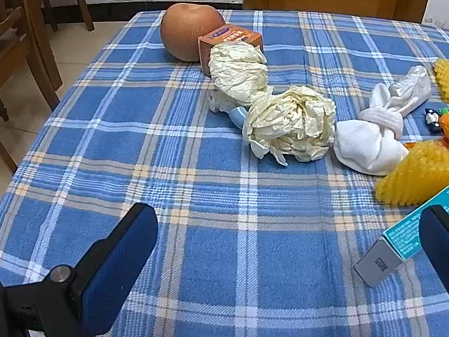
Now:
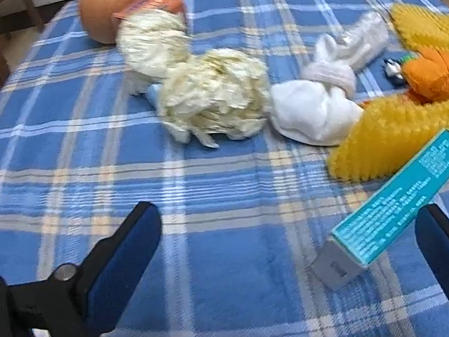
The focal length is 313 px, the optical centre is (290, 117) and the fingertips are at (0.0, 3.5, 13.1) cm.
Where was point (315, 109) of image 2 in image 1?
[370, 145]
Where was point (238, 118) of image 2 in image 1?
[309, 144]
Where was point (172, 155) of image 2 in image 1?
[247, 166]
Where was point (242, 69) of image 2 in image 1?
[319, 106]
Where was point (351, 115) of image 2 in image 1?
[398, 153]
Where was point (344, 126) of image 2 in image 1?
[392, 161]
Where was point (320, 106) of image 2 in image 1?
[375, 143]
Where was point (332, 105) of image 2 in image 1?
[384, 143]
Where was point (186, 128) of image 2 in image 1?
[267, 147]
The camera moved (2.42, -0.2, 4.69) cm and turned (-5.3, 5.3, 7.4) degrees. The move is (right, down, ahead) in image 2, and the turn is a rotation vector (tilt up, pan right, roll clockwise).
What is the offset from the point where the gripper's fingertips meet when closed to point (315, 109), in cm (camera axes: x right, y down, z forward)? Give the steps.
In image 1: (370, 145)
Lens distortion: too large to triangulate
Estimated depth ~ 18.2 cm
Right of the camera = (x - centre x) * depth / focal length = (315 - 290) * 18.2 / 313 = 1.5 cm
Down from the camera = (y - centre y) * depth / focal length = (109 - 117) * 18.2 / 313 = -0.5 cm
From the fingertips = (right, down, depth) - fingertips = (1.5, -0.5, 18.2) - (0.0, 3.5, 13.1) = (1.5, -4.0, 5.1) cm
Is that point where the fingertips would close? no
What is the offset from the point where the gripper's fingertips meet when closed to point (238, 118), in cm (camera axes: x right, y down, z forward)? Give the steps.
In image 1: (309, 144)
Lens distortion: small
Without the rotation = (309, 144) rotated by (5.3, -5.3, -7.4) degrees = (282, 114)
Shift in x = 282 - 238 = 44 px
Pixels from centre = 282 - 290 = -8 px
Depth = (focal length * move right - pixels from centre * move ahead) / shift = (313 * 2.42 - (-8) * 4.69) / 44 = (757.46 - (-37.52)) / 44 = 794.98 / 44 = 18.1 cm
Right of the camera = (x - centre x) * depth / focal length = (238 - 290) * 18.1 / 313 = -3.0 cm
Down from the camera = (y - centre y) * depth / focal length = (118 - 117) * 18.1 / 313 = 0.1 cm
From the fingertips = (right, down, depth) - fingertips = (-3.0, 0.1, 18.1) - (0.0, 3.5, 13.1) = (-3.0, -3.4, 5.0) cm
Is that point where the fingertips would close? no
